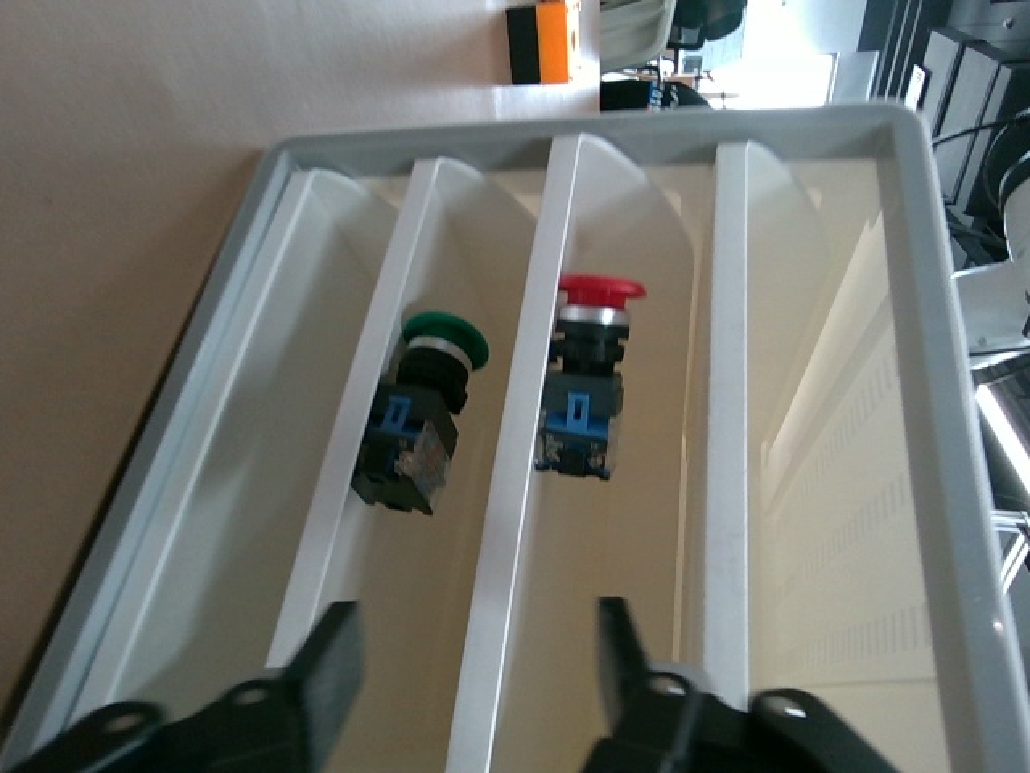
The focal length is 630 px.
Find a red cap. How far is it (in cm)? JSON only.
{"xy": [588, 289], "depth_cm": 23.7}
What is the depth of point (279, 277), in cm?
28.0
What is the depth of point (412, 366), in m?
0.250
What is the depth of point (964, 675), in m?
0.161
